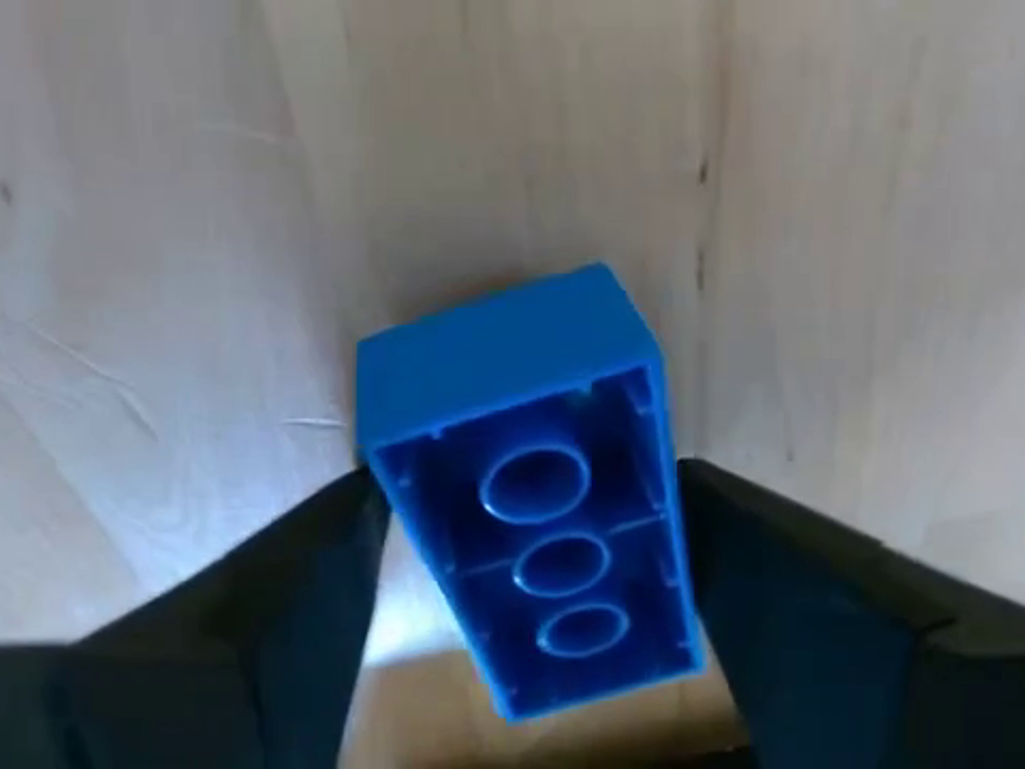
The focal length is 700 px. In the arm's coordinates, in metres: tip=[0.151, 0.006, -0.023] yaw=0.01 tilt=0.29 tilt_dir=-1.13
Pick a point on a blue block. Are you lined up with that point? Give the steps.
Blue block: at (530, 520)
Where the gripper would land: (524, 502)
Error right in the picture ~ -0.004 m
Error up in the picture ~ 0.016 m (measured in the arm's xy plane; from this camera angle, the point appears below the landing spot)
Picture right, in the arm's axes = (cos(yaw), sin(yaw)) = (cos(0.01), sin(0.01)) = (1.000, 0.010)
Picture up, in the arm's axes = (-sin(yaw), cos(yaw)) = (-0.010, 1.000)
Move = error right * picture right + error up * picture up = -0.004 * (1.000, 0.010) + 0.016 * (-0.010, 1.000) = (-0.004, 0.016) m
New position = tip + move = (0.151, 0.006) + (-0.004, 0.016) = (0.147, 0.022) m
Distance to move = sqrt((-0.004)**2 + 0.016**2) = 0.016 m
Lined up (within 0.02 m)? 0.016 < 0.02, so yes
